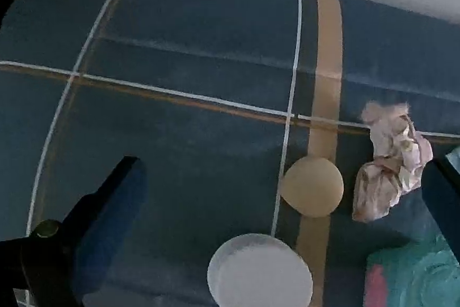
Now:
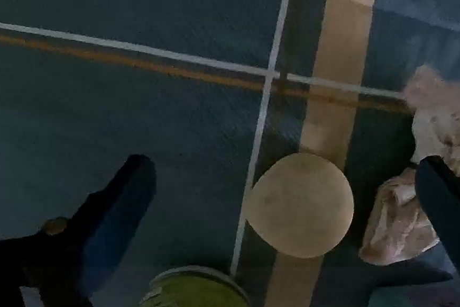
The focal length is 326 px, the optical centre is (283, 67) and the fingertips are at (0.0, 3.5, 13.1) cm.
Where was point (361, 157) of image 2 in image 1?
[343, 158]
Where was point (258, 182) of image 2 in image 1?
[286, 174]
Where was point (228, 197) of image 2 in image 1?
[269, 183]
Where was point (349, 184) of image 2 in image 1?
[339, 170]
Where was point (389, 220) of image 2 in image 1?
[365, 188]
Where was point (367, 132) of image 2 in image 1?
[345, 144]
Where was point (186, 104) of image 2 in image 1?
[242, 130]
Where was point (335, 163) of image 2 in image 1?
[329, 160]
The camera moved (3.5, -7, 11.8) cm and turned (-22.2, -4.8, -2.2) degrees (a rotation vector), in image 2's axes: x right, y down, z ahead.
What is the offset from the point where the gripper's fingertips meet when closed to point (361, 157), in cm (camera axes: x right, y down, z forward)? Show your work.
In image 1: (343, 158)
Lens distortion: small
Without the rotation = (343, 158) rotated by (22.2, 4.8, 2.2) degrees = (369, 32)
Disparity in y = 32 - 157 = -125 px
Pixels from centre = 32 - 67 = -35 px
Depth = (focal length * move down - pixels from centre * move ahead) / disparity = (326 * (-7) - (-35) * 11.8) / (-125) = (-2282 - (-413)) / (-125) = -1869 / (-125) = 15.0 cm
Right of the camera: about 3.8 cm
Down from the camera: about 4.3 cm
Offset = (right, down, depth) - fingertips = (3.8, 4.3, 15.0) - (0.0, 3.5, 13.1) = (3.8, 0.8, 1.9) cm
Would the fingertips close on that exact spot? no
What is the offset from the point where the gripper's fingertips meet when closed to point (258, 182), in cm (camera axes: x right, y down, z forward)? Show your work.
In image 1: (286, 174)
Lens distortion: small
Without the rotation = (286, 174) rotated by (22.2, 4.8, 2.2) degrees = (311, 45)
Disparity in y = 45 - 182 = -137 px
Pixels from centre = 45 - 67 = -22 px
Depth = (focal length * move down - pixels from centre * move ahead) / disparity = (326 * (-7) - (-22) * 11.8) / (-137) = (-2282 - (-259.6)) / (-137) = -2022.4 / (-137) = 14.8 cm
Right of the camera: about -1.2 cm
Down from the camera: about 5.4 cm
Offset = (right, down, depth) - fingertips = (-1.2, 5.4, 14.8) - (0.0, 3.5, 13.1) = (-1.2, 1.9, 1.7) cm
Would the fingertips close on that exact spot? no
